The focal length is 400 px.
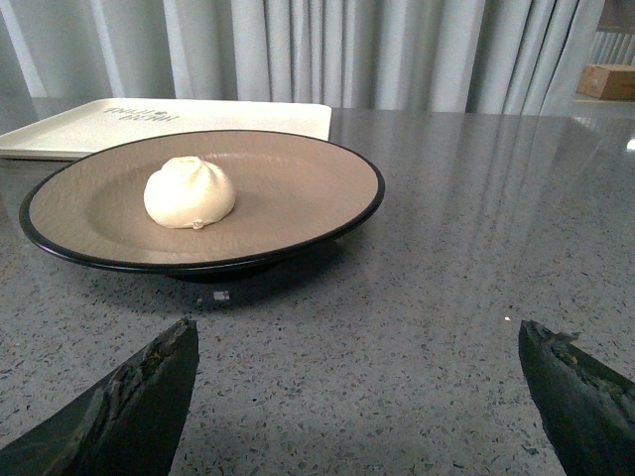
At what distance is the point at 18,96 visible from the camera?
0.734 metres

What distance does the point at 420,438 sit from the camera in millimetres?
156

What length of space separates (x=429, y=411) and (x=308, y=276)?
111 mm

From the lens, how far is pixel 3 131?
0.531 m

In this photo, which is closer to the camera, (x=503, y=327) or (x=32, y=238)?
(x=32, y=238)

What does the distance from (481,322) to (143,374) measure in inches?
7.38

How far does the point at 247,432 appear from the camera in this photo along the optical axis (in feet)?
0.515

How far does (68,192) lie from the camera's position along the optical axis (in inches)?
9.80

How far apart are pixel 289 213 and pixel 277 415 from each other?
0.477 feet

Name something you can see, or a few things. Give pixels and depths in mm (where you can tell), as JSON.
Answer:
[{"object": "cream tray", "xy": [249, 119]}, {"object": "cream-white pleated bun", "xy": [189, 192], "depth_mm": 240}, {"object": "cardboard box", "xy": [607, 80], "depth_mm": 715}, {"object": "black-rimmed beige plate", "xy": [297, 188], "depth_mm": 306}]

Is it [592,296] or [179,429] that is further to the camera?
[592,296]

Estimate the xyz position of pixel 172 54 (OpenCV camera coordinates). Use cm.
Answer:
(-24.8, -32.1, 66.5)

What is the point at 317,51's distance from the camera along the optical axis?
652 millimetres

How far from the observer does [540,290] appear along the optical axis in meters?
0.244

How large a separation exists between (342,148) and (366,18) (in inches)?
16.72

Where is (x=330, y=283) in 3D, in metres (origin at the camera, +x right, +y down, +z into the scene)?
(0.008, 0.025, 0.245)

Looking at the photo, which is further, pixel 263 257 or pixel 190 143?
pixel 190 143

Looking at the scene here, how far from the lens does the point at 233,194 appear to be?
263 millimetres
